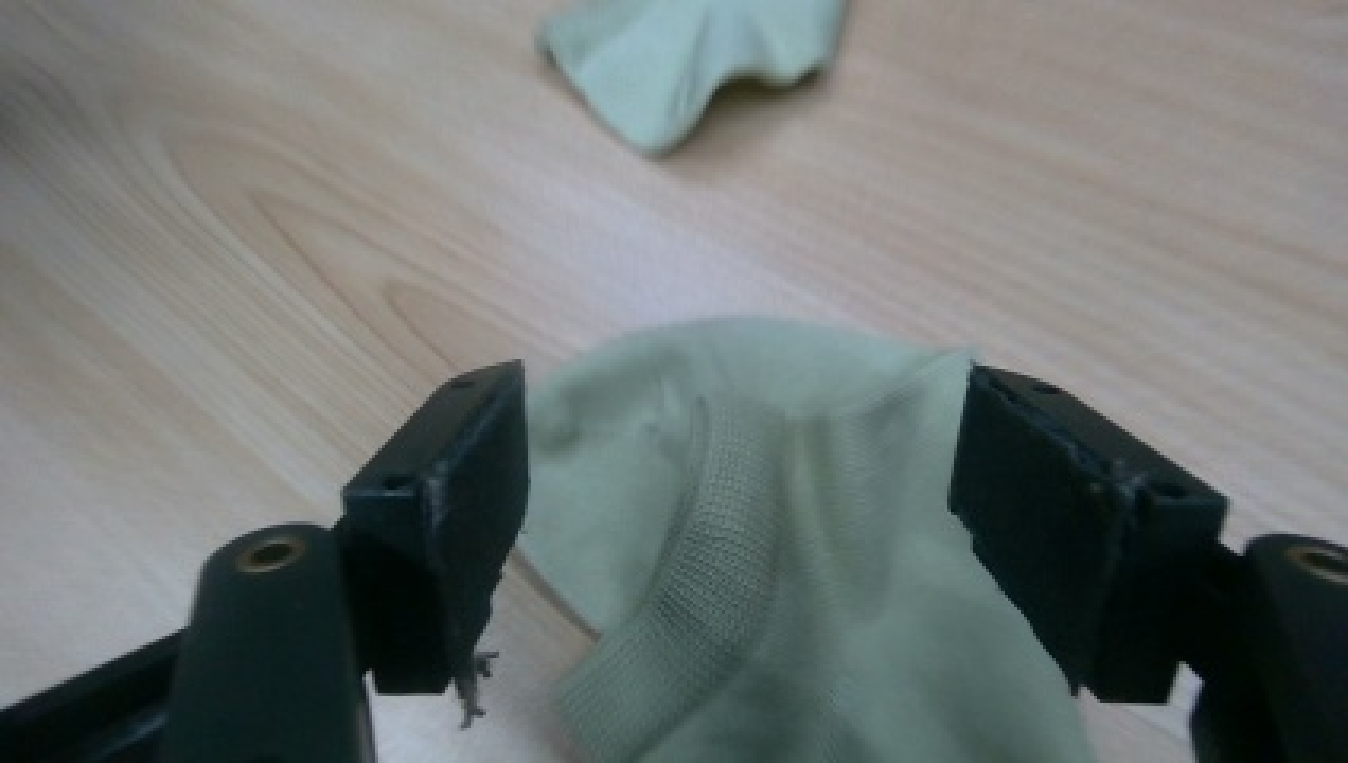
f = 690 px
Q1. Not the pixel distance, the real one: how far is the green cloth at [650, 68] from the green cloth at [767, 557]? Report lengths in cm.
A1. roughly 13.6 cm

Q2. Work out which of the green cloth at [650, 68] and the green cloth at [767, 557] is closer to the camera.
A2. the green cloth at [767, 557]

